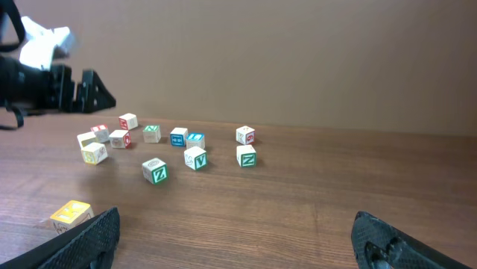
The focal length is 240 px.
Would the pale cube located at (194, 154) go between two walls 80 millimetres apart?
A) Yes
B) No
A) Yes
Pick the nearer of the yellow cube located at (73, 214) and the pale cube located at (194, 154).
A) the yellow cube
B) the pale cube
A) the yellow cube
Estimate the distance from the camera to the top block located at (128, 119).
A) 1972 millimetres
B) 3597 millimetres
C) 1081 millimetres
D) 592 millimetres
D) 592 millimetres
